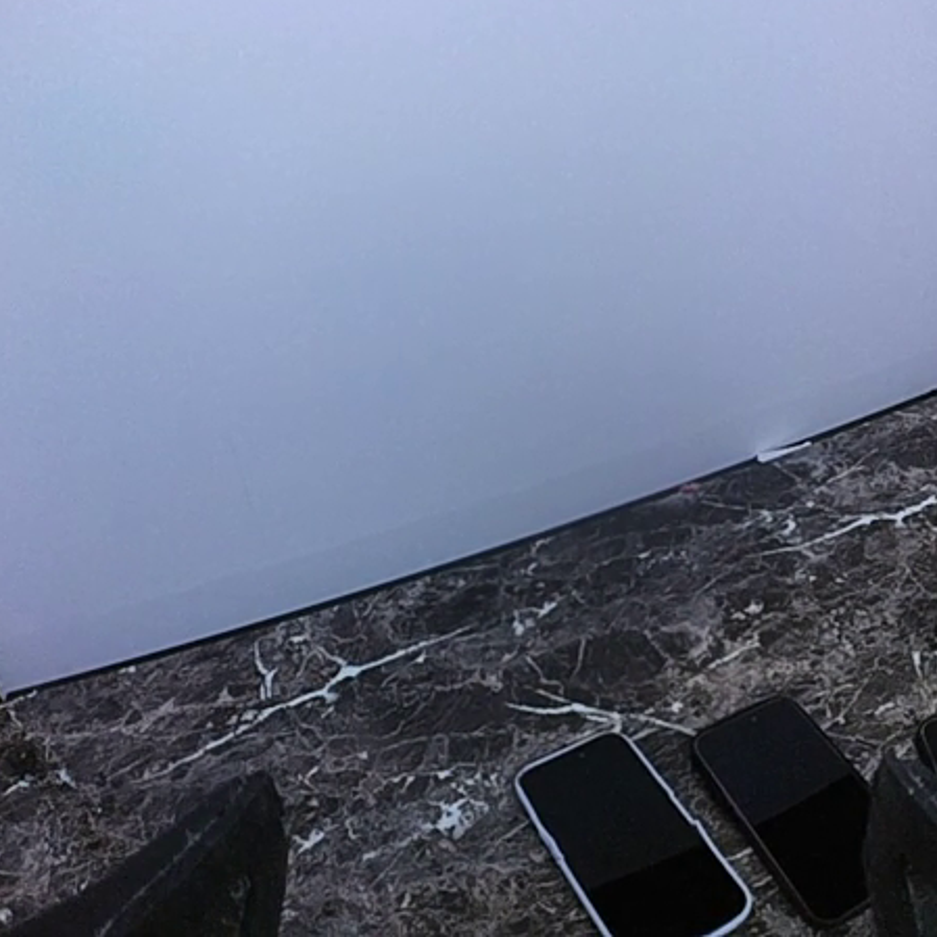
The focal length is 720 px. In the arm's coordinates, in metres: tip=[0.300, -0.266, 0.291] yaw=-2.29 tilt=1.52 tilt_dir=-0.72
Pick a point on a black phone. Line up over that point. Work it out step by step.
Black phone: pixel (798, 800)
Going straight down, the gripper lands: below the image
Gap right in the image ~ 0.097 m
Gap up in the image ~ 0.165 m
Image right, in the arm's axes = (cos(yaw), sin(yaw)) = (cos(-2.29), sin(-2.29)) = (-0.659, -0.752)
Image up, in the arm's axes = (-sin(yaw), cos(yaw)) = (0.752, -0.659)
Move = gap right * image right + gap up * image up = 0.097 * (-0.659, -0.752) + 0.165 * (0.752, -0.659) = (0.060, -0.182) m
Goal = tip + move = (0.300, -0.266) + (0.060, -0.182) = (0.360, -0.448) m
Length of the move = sqrt(0.060**2 + (-0.182)**2) = 0.192 m
Already lined up (within 0.02 m)? 0.192 >= 0.02, so no
